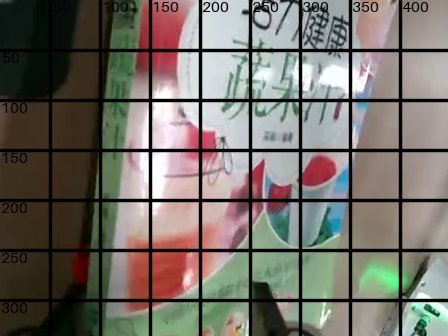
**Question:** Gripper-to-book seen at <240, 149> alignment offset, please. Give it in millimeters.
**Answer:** 27 mm to the right and 60 mm up to line up with the book seen at <240, 149>.

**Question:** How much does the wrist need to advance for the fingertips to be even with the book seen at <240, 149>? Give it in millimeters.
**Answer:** About 6 mm along the axis.

